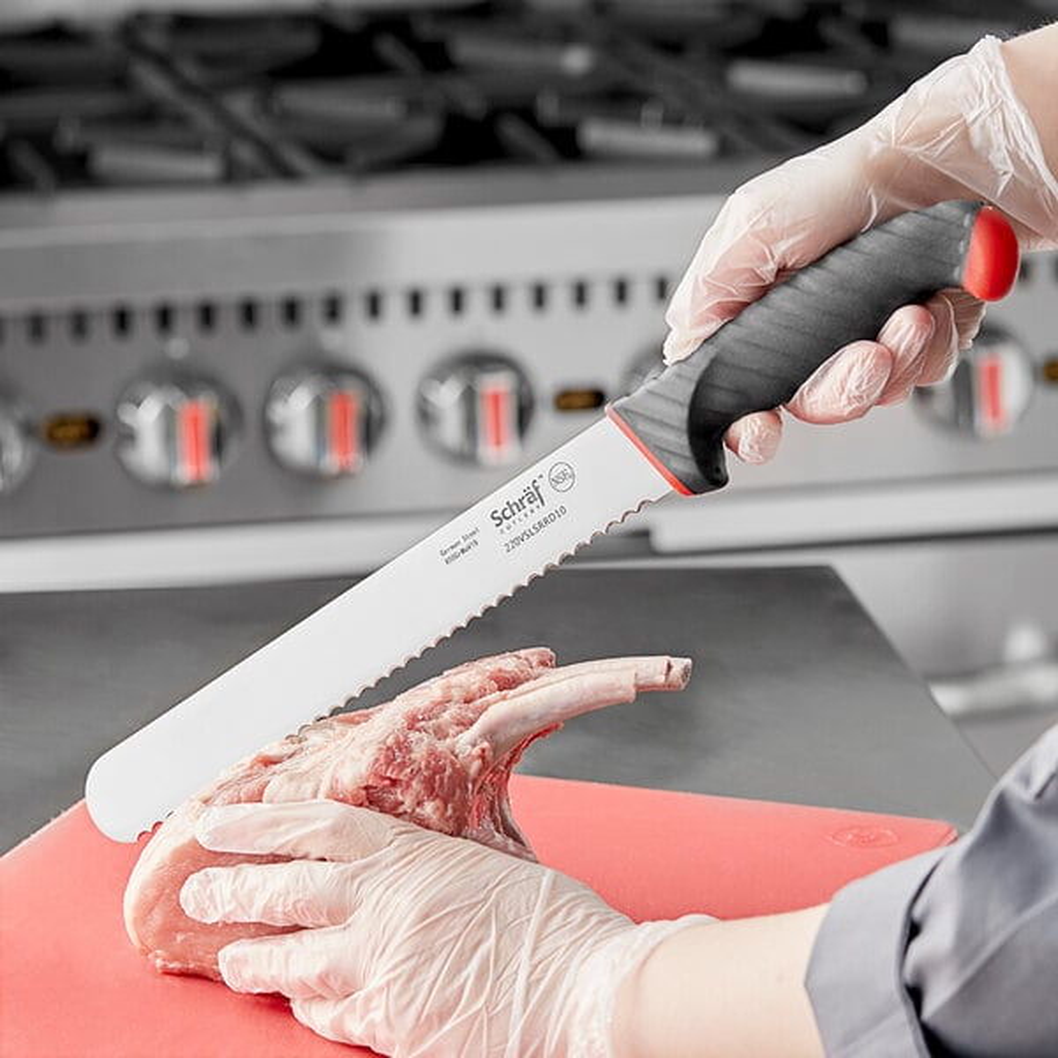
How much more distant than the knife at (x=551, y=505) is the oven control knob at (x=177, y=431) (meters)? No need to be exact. 0.4 m
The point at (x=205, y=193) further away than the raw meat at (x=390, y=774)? yes
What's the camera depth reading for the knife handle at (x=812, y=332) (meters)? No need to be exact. 1.1 m
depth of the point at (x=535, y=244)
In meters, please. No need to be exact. 1.5 m
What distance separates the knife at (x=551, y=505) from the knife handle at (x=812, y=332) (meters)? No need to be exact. 0.1 m
